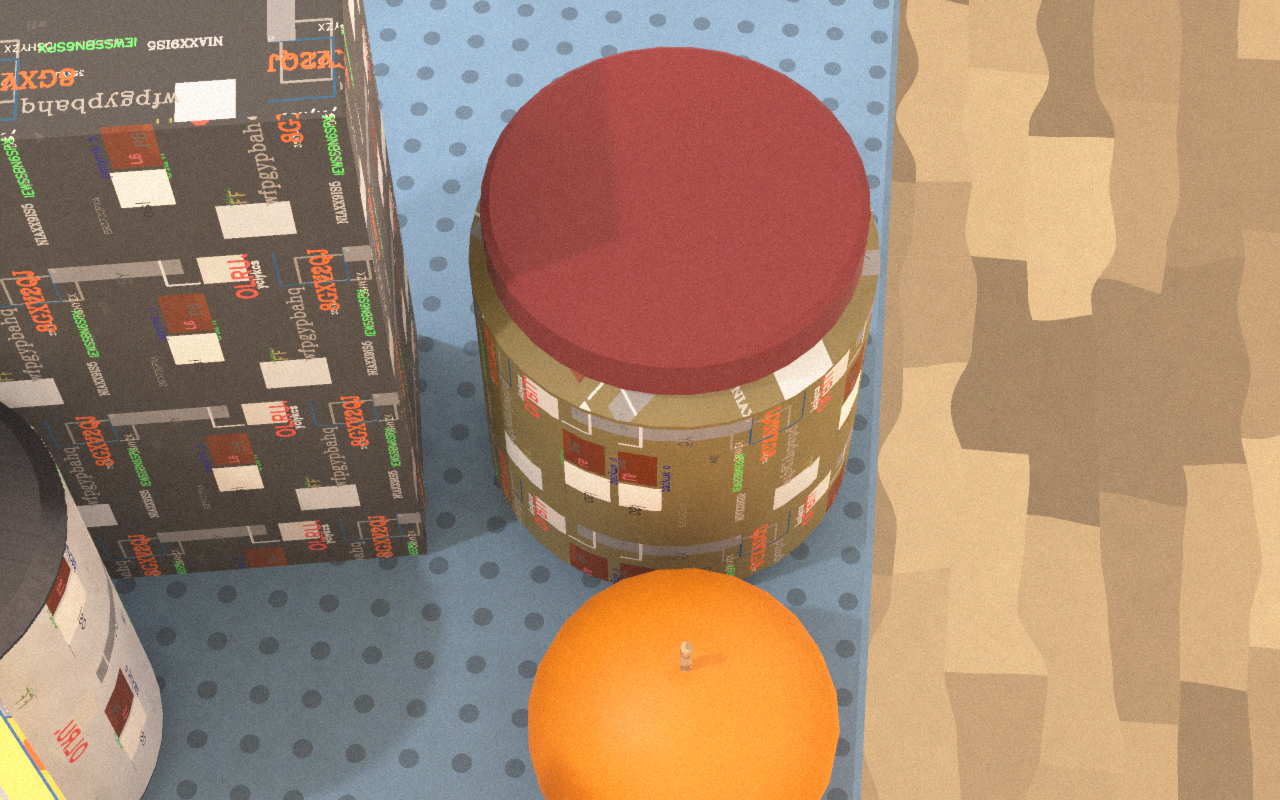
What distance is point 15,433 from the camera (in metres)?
0.441

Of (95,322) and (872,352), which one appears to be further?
(872,352)

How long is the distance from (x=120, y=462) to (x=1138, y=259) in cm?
115.1

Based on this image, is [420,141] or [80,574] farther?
[420,141]

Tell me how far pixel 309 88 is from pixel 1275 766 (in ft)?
3.597

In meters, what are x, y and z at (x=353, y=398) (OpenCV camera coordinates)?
(-0.061, 0.000, 0.481)

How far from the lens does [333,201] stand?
1.374 feet

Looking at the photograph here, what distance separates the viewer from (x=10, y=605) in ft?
1.385

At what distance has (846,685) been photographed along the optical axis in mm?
532

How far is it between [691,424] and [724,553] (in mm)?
64

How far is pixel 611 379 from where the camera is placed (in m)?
0.463

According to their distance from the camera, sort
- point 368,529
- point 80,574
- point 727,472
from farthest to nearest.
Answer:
point 368,529 > point 727,472 > point 80,574

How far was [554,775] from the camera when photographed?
18.73 inches

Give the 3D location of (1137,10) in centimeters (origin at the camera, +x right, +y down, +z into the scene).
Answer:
(36.6, -28.7, 165.7)

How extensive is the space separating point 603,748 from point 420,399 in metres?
0.137

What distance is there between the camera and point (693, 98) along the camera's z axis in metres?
0.486

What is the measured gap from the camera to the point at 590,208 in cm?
47.1

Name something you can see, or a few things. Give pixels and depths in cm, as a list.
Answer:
- jar (672, 311): 45.9 cm
